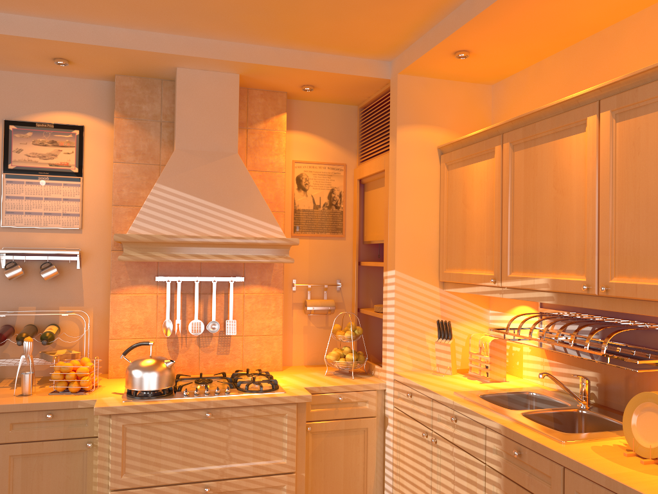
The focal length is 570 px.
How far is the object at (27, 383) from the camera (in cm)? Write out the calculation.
Edges: (27, 371), (28, 395)
Physical size ≈ 12.1 cm
Size in pixels = √((28 - 27)² + (395 - 371)²) = 24 px
Distance = focal length · physical size / size in pixels = 570 · 12.1 / 24 = 287.4 cm
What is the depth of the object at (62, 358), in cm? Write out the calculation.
Edges: (39, 357), (79, 358)
Physical size ≈ 21.9 cm
Size in pixels = √((79 - 39)² + (358 - 357)²) = 40 px
Distance = focal length · physical size / size in pixels = 570 · 21.9 / 40 = 312.1 cm
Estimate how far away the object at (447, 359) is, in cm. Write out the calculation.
Edges: (444, 339), (446, 374)
Physical size ≈ 19.1 cm
Size in pixels = √((446 - 444)² + (374 - 339)²) = 35 px
Distance = focal length · physical size / size in pixels = 570 · 19.1 / 35 = 311.1 cm
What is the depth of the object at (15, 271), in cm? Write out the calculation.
Edges: (5, 275), (21, 268)
Physical size ≈ 9.9 cm
Size in pixels = √((21 - 5)² + (275 - 268)²) = 17 px
Distance = focal length · physical size / size in pixels = 570 · 9.9 / 17 = 331.9 cm
